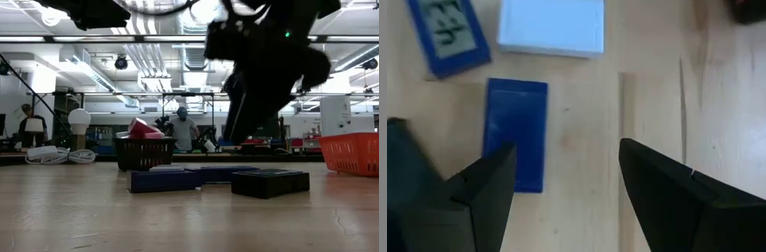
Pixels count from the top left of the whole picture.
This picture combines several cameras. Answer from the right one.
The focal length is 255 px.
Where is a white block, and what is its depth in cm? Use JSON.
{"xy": [551, 23], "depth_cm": 14.8}
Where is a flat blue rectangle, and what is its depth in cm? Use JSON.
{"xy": [515, 134], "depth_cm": 13.8}
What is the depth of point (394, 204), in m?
0.128
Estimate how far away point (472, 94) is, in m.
0.154
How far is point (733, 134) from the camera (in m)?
0.173
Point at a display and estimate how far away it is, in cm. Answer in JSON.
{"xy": [444, 20], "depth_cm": 14.3}
